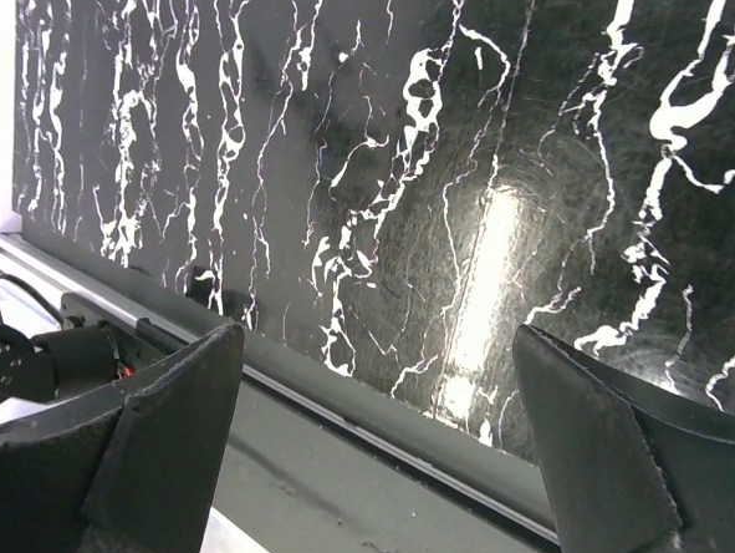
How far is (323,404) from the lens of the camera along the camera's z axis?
13.53 inches

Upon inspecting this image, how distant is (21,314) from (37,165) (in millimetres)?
187

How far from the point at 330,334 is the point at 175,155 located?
8.16 inches

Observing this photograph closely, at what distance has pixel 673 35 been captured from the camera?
20.0 cm

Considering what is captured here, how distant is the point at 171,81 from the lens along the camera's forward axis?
39.8 cm

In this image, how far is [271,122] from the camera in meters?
0.338

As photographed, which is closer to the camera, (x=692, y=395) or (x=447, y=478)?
(x=692, y=395)

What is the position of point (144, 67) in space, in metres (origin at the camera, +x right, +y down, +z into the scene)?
(-0.190, -0.178, 0.418)

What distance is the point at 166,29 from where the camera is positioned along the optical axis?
15.62 inches

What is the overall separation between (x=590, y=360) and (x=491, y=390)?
0.159 metres

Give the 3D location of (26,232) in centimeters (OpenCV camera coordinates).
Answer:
(-42.6, -5.5, 61.6)

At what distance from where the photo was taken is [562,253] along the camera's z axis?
0.234m

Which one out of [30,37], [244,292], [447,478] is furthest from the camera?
[30,37]

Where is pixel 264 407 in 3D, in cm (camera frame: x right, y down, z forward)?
(-7.7, 9.8, 36.5)

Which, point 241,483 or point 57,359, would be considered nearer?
point 241,483

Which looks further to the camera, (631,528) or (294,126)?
(294,126)

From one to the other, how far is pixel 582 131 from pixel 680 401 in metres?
0.172

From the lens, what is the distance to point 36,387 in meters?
0.387

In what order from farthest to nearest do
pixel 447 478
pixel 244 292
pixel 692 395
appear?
1. pixel 244 292
2. pixel 447 478
3. pixel 692 395

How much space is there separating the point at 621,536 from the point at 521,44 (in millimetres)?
224

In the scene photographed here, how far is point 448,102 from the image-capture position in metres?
0.262

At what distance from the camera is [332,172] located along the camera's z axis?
311mm

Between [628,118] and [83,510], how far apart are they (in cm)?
23.6
